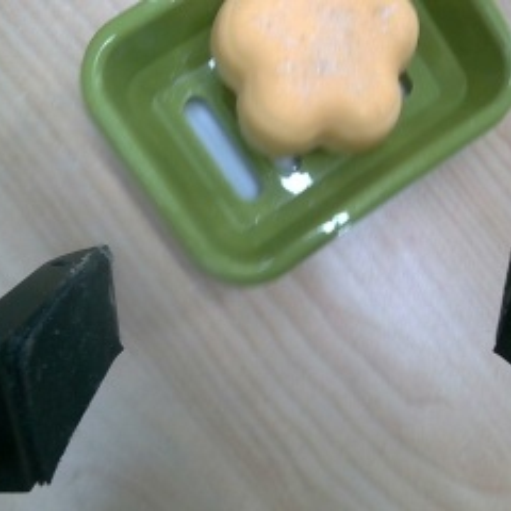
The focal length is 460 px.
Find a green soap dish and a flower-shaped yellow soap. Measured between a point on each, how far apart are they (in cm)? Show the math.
Green soap dish: pixel (248, 237), depth ≈ 16.2 cm
Flower-shaped yellow soap: pixel (311, 56), depth ≈ 13.1 cm
Offset in the image plane ≈ 5.4 cm
Depth offset = 16.2 - 13.1 = 3.1 cm
Straight-line distance = √(offset in the image plane² + depth offset²) = √(5.4² + 3.1²) = 6.2 cm
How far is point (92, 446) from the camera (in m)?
0.175
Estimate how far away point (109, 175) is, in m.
0.171
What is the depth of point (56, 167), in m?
0.168
